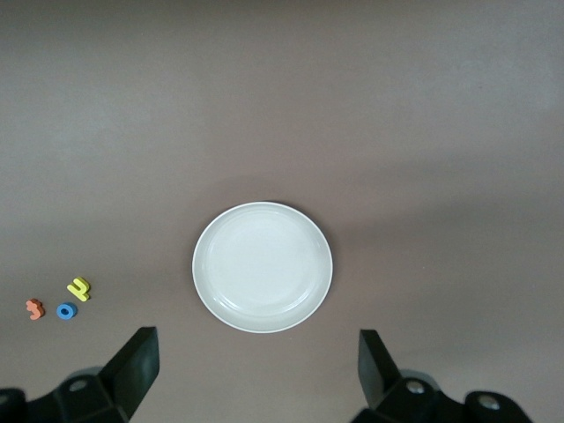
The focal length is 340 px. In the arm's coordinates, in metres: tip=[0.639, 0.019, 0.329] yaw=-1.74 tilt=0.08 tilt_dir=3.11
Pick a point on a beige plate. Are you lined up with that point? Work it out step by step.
Beige plate: pixel (262, 267)
Where the gripper would land: (271, 211)
Error right in the picture ≈ -0.015 m
Error up in the picture ≈ -0.085 m
Picture right, in the arm's axes = (cos(yaw), sin(yaw)) = (cos(-1.74), sin(-1.74)) = (-0.168, -0.986)
Picture up, in the arm's axes = (-sin(yaw), cos(yaw)) = (0.986, -0.168)
Move = error right × picture right + error up × picture up = -0.015 × (-0.168, -0.986) + (-0.085) × (0.986, -0.168) = (-0.081, 0.029) m
New position = tip + move = (0.639, 0.019) + (-0.081, 0.029) = (0.558, 0.048) m
Distance to move = √((-0.081)² + 0.029²) = 0.086 m
Lined up (within 0.02 m)? 0.086 ≥ 0.02, so no
